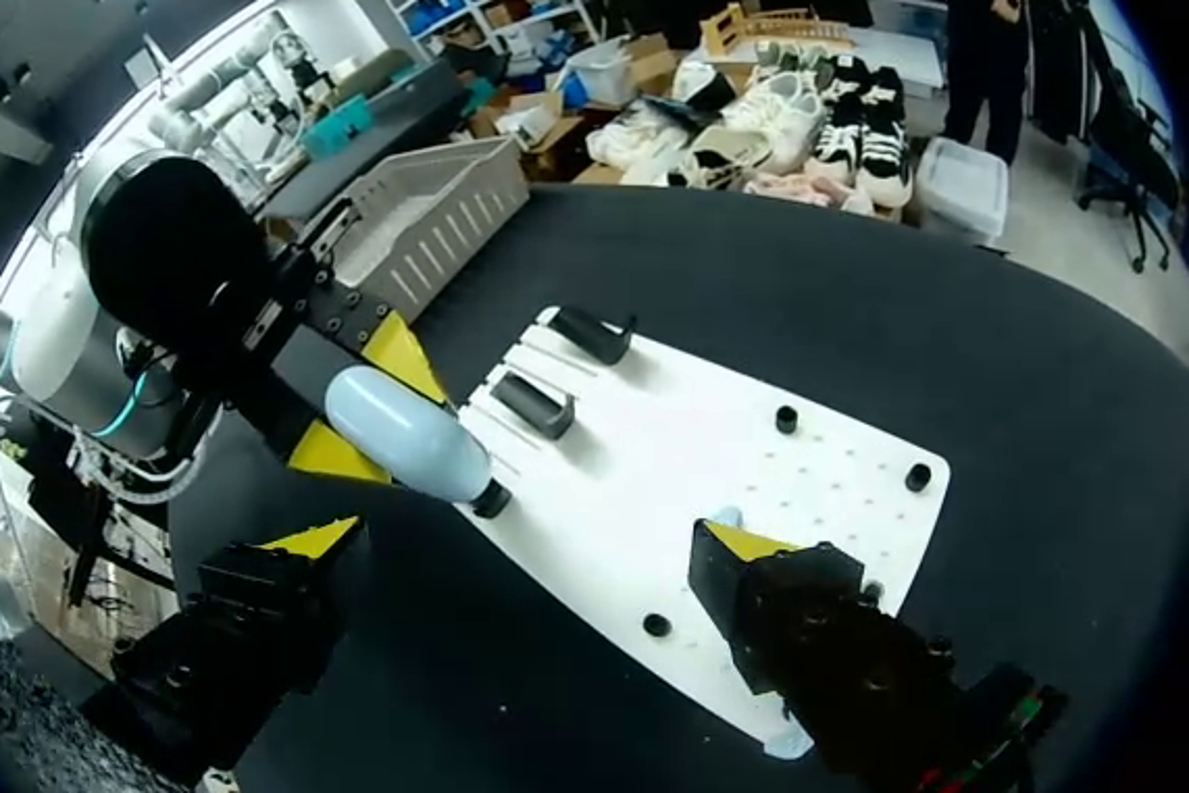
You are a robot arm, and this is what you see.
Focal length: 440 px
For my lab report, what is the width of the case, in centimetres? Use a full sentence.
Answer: The true width of the case is 2.3 cm.
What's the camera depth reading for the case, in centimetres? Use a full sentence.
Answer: The camera sees the case at a depth of 11.5 cm.
